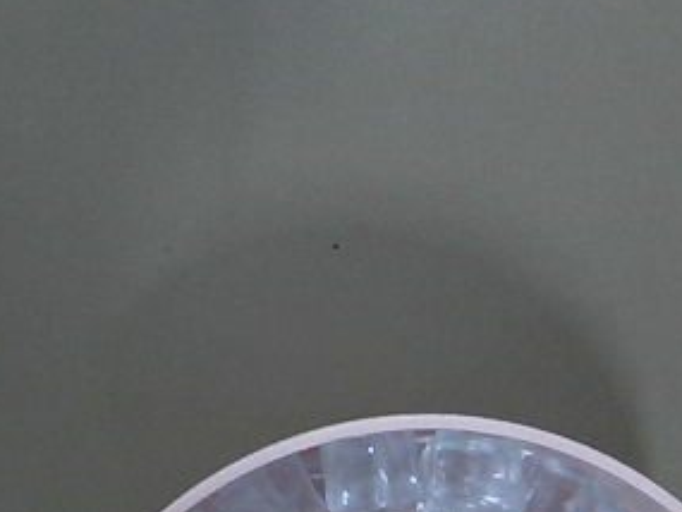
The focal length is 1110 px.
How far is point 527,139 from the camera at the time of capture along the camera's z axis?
366mm

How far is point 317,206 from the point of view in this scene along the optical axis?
361mm

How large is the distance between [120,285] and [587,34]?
171 mm

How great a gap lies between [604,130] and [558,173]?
20 mm

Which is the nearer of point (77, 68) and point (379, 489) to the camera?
point (379, 489)

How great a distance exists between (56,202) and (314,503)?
0.136m

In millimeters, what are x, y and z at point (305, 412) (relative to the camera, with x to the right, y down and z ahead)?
(-12, 52, 362)

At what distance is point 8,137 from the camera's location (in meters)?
0.354

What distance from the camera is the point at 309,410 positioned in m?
0.363

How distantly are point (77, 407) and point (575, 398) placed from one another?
164 mm

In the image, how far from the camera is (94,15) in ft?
1.165

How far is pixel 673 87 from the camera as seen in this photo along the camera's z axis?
1.209ft

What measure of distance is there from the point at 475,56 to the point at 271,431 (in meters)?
0.139

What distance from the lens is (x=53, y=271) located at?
1.168ft

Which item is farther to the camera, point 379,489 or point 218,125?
point 218,125

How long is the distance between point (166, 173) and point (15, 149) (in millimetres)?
49

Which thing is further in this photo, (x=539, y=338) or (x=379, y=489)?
(x=539, y=338)

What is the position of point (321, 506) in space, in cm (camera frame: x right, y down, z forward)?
(-0.5, 6.6, 29.1)

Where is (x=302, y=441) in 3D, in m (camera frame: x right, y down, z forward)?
(-0.009, 0.045, 0.269)

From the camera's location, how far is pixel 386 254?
0.363 metres

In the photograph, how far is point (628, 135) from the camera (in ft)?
1.206
